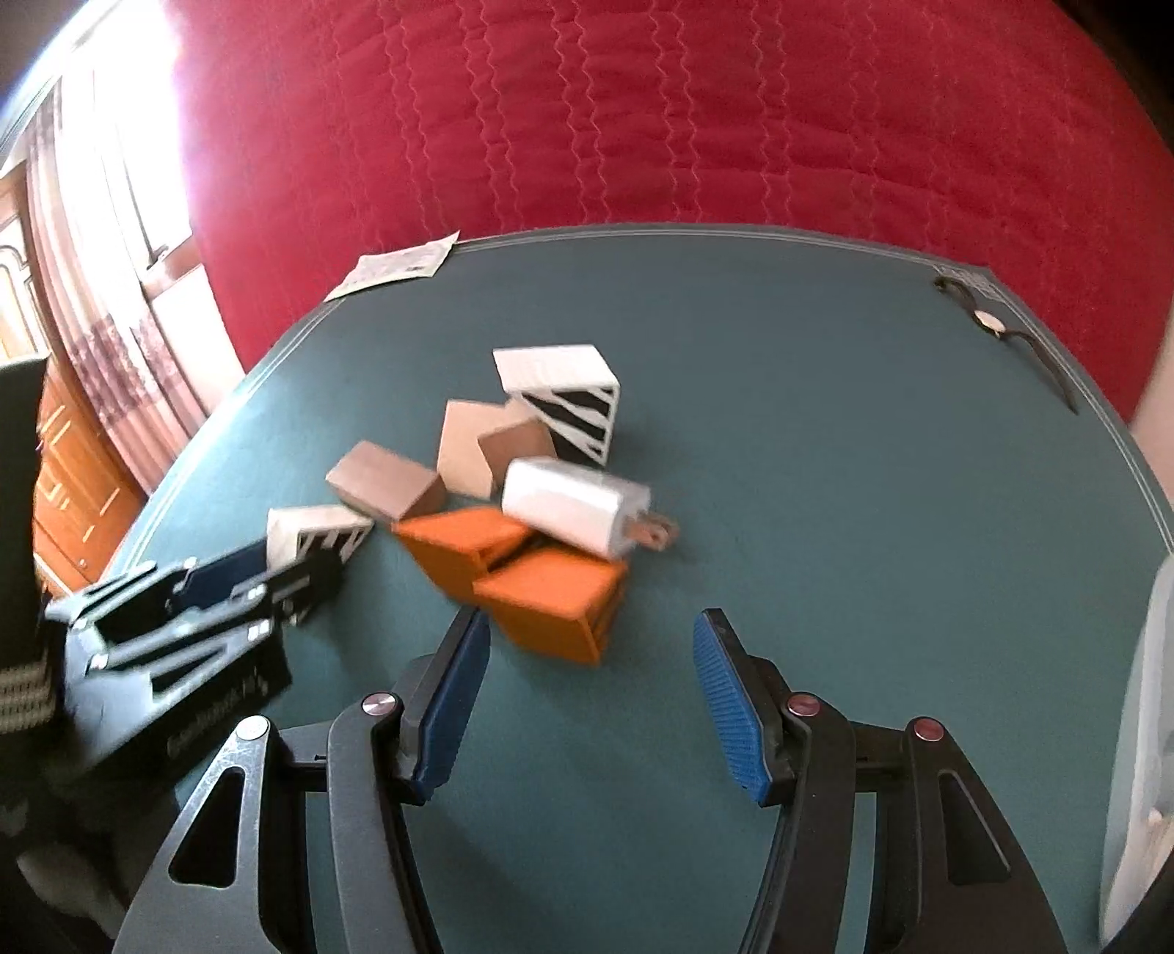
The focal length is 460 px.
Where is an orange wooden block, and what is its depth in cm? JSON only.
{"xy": [556, 601], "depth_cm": 11.7}
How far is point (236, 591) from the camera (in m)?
0.116
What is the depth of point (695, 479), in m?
0.180
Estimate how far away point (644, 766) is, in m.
0.114
